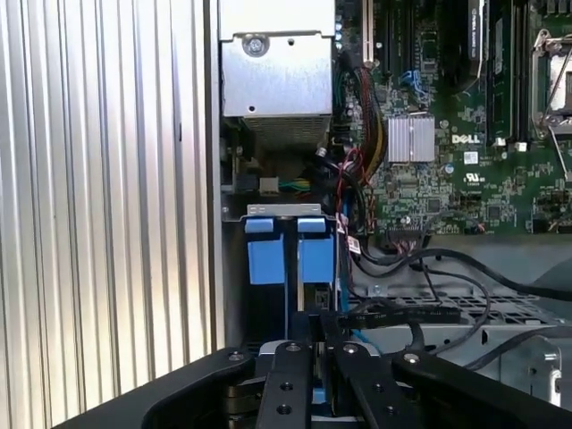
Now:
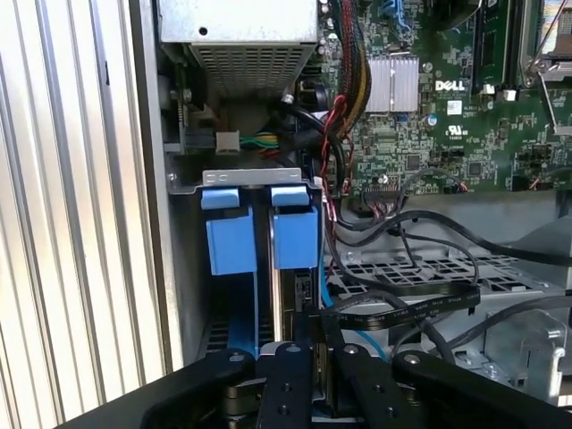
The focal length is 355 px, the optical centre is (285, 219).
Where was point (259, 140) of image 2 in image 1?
[295, 184]
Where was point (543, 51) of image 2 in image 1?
[553, 108]
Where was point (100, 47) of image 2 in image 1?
[177, 114]
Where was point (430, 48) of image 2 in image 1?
[446, 108]
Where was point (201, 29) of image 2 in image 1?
[250, 107]
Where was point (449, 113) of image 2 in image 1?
[466, 162]
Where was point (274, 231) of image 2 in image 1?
[299, 252]
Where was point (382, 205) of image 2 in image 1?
[405, 242]
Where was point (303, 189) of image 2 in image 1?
[322, 219]
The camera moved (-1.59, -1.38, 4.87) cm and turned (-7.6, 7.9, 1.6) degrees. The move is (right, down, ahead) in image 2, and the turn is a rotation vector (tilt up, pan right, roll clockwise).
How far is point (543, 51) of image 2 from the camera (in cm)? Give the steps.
Same point in image 1: (553, 108)
Lens distortion: small
Without the rotation = (553, 108) rotated by (7.6, -7.9, -1.6) degrees = (490, 60)
Shift in x = 490 - 543 = -53 px
Pixels from centre = 490 - 285 = 205 px
Depth = (focal length * move right - pixels from centre * move ahead) / shift = (355 * (-1.59) - 205 * 4.87) / (-53) = (-564.45 - 998.35) / (-53) = -1562.8 / (-53) = 29.5 cm
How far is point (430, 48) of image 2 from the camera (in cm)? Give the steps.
Same point in image 1: (446, 108)
Lens distortion: small
Without the rotation = (446, 108) rotated by (7.6, -7.9, -1.6) degrees = (393, 57)
Shift in x = 393 - 430 = -37 px
Pixels from centre = 393 - 285 = 108 px
Depth = (focal length * move right - pixels from centre * move ahead) / shift = (355 * (-1.59) - 108 * 4.87) / (-37) = (-564.45 - 525.96) / (-37) = -1090.41 / (-37) = 29.5 cm
